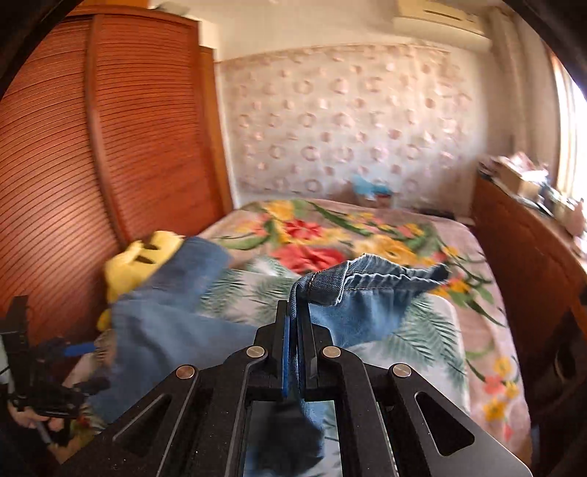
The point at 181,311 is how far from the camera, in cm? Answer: 37.5
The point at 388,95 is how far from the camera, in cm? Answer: 139.9
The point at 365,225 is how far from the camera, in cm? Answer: 122.9
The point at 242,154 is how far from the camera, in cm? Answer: 209.1
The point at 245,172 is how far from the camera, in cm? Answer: 219.6
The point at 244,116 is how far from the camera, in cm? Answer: 187.0
